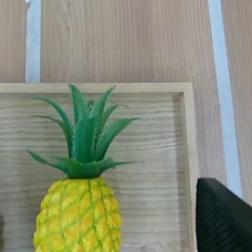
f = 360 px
[request] How far does the camera sit from the pineapple seen at x=77, y=224? (Unit: metres) Roughly is fine.
[reply] 0.22
[request] What depth would a depth sensor at the camera report for pixel x=48, y=213? (Unit: metres) Roughly is fine.
[reply] 0.23
[request] Pixel x=80, y=206 or pixel x=109, y=100, which one's closer?
[reply] pixel x=80, y=206
